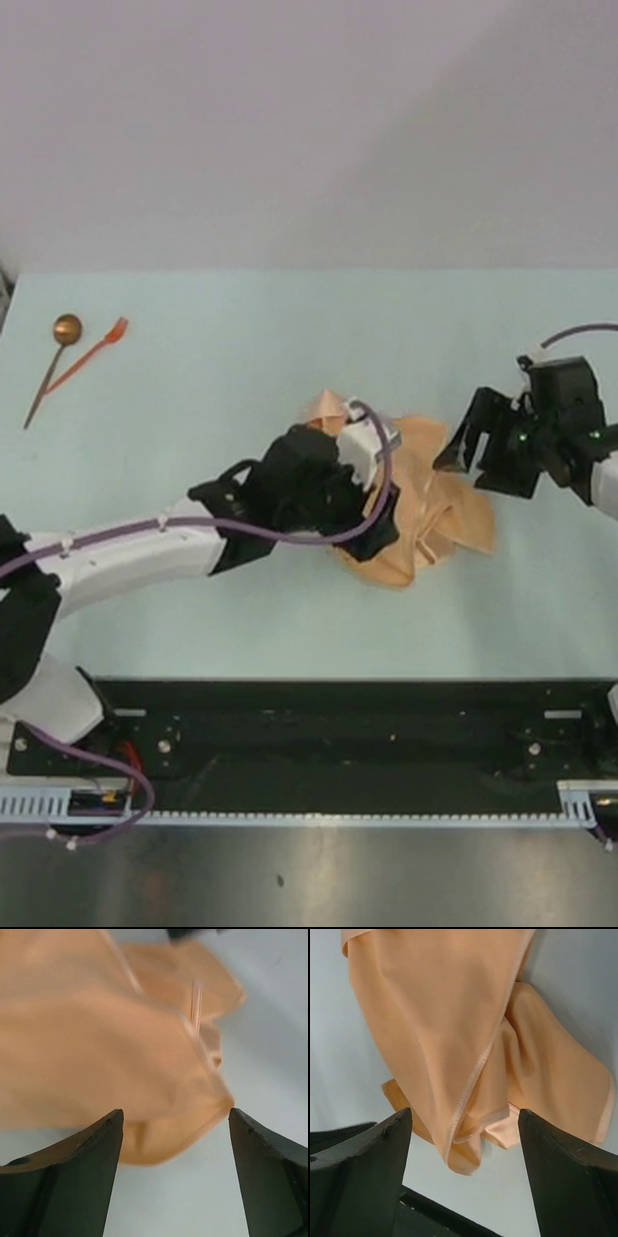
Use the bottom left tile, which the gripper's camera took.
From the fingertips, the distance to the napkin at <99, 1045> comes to 0.10 m.
